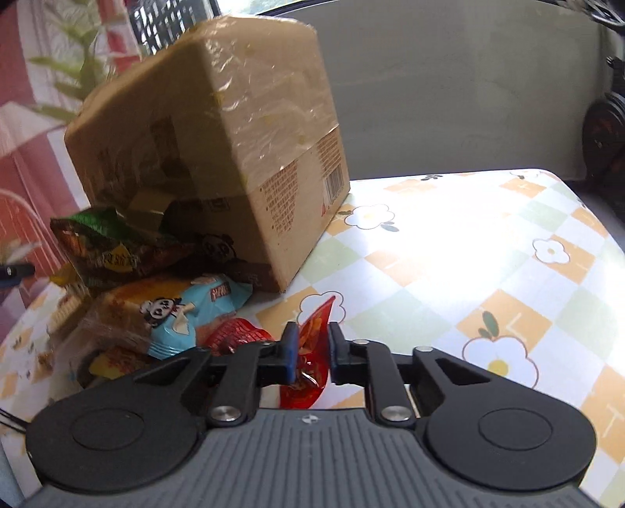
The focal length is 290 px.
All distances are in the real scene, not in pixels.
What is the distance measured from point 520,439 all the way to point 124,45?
103.6 cm

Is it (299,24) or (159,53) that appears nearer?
(159,53)

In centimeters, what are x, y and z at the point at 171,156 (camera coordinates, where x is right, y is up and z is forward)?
(-10.6, 7.7, 19.3)

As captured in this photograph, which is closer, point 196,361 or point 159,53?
point 196,361

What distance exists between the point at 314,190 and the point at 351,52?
118.6 centimetres

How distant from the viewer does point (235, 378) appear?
71 millimetres

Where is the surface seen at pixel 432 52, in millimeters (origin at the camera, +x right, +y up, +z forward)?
(547, 929, 983)

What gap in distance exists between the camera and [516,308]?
172 mm

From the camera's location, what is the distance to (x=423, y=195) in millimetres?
338

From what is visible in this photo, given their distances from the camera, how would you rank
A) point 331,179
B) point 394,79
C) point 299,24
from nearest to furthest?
point 299,24 < point 331,179 < point 394,79

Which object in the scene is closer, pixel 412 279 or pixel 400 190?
pixel 412 279

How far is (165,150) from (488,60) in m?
1.442

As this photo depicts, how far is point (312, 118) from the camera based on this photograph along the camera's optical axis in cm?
26.5

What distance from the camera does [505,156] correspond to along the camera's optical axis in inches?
47.18

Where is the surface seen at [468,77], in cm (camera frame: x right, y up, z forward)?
(73.1, 84.0, 100.8)

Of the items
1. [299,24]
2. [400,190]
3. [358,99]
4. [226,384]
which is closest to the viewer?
[226,384]

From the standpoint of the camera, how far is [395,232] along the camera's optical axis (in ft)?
0.940

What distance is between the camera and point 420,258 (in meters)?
0.246

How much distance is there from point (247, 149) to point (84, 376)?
25.1 centimetres

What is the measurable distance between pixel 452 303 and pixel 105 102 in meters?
0.330

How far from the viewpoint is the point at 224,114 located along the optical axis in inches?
6.40

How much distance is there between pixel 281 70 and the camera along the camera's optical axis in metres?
0.208

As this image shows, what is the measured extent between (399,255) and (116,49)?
0.926m
